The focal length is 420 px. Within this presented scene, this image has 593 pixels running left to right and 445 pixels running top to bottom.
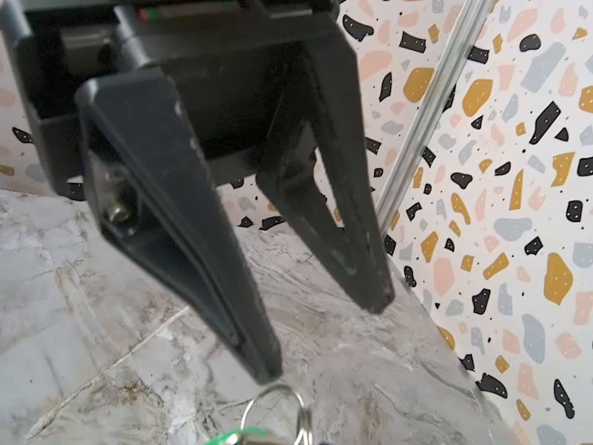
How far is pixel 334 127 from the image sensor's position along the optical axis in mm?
130

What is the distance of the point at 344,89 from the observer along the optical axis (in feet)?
0.441

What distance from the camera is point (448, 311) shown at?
71.9 centimetres

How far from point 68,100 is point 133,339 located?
1.345 feet

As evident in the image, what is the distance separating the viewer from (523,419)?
0.571 metres

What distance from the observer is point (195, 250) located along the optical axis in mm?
107

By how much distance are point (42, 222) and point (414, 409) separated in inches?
21.61

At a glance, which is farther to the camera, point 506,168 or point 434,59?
point 434,59

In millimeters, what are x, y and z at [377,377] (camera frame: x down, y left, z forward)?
(192, -108, 558)

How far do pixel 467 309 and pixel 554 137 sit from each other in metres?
0.277

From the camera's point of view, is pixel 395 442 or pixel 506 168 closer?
pixel 395 442

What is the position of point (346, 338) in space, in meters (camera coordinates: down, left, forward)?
(0.155, -0.073, 0.606)

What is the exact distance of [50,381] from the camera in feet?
1.338

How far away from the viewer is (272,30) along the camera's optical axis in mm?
128

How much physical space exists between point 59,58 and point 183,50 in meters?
0.031

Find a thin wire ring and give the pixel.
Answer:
(276, 408)

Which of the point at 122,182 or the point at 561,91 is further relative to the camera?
the point at 561,91

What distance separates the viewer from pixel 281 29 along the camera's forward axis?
130 mm
